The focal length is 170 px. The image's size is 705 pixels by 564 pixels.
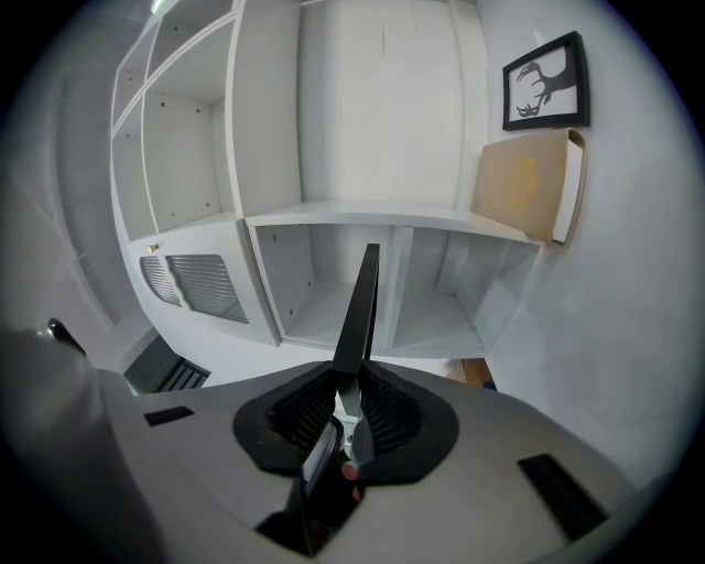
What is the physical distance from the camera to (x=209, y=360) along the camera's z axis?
4.468 feet

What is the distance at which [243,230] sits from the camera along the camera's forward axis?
0.809 ft

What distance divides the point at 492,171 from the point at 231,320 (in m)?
0.695

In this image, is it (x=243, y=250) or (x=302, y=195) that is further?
(x=302, y=195)

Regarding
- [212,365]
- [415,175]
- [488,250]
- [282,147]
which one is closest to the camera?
[282,147]

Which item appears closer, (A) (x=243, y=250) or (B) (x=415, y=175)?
(A) (x=243, y=250)

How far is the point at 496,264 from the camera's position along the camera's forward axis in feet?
1.022

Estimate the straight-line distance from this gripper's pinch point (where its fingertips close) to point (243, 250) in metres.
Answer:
0.255

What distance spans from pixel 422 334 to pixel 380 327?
0.347 feet

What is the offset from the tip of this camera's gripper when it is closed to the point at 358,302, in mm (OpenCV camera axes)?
(12, -36, 19)

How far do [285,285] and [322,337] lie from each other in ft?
0.490

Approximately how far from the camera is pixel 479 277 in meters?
0.376

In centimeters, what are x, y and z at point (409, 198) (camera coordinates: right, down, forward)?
(15.8, -22.1, 41.6)

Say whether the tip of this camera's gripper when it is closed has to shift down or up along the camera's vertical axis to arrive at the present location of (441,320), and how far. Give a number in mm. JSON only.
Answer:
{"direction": "down", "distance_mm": 59}

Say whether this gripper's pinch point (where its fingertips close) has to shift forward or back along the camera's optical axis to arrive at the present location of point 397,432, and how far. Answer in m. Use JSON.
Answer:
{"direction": "back", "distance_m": 0.044}

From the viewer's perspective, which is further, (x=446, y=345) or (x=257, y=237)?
(x=446, y=345)

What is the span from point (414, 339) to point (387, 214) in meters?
0.297

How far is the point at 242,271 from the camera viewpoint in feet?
0.906

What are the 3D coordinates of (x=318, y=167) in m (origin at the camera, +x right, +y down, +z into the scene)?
(-0.091, -0.311, 0.408)

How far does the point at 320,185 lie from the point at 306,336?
40.9cm

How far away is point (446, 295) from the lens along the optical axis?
0.517 m

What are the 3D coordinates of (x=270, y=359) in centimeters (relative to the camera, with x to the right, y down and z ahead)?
(-53.9, 53.2, 97.9)

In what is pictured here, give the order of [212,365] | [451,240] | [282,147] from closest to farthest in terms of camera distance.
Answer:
[282,147]
[451,240]
[212,365]

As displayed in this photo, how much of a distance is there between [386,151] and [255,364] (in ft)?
4.807

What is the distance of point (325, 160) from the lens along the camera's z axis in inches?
15.53

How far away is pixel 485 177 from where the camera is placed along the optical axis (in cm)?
27.2

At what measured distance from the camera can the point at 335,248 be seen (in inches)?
20.24
